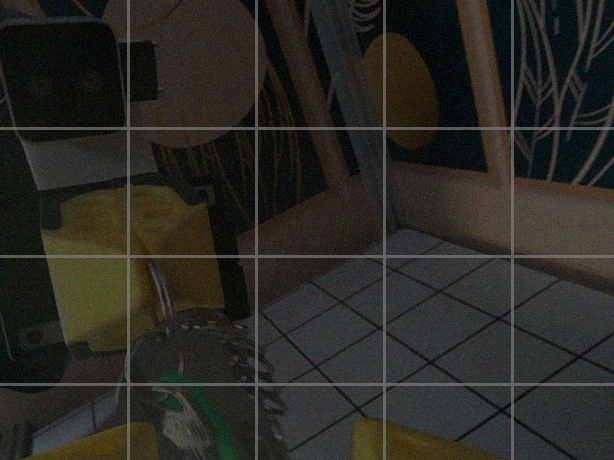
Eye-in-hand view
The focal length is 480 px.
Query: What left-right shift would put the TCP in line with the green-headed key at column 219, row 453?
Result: 8 mm left, roughly.
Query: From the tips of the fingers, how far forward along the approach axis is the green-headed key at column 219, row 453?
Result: About 23 mm along the axis.
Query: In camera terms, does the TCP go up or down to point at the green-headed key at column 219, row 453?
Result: Shift down.
